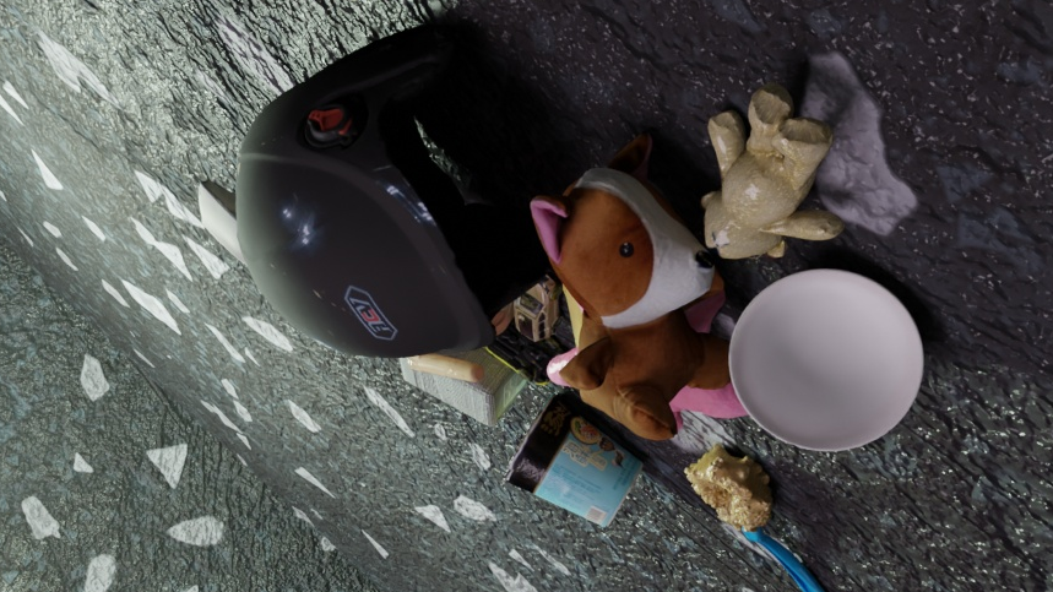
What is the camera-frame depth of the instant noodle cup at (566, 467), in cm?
117.7
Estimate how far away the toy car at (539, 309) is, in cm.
103.3
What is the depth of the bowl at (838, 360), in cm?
74.4
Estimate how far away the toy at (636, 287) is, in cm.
77.0
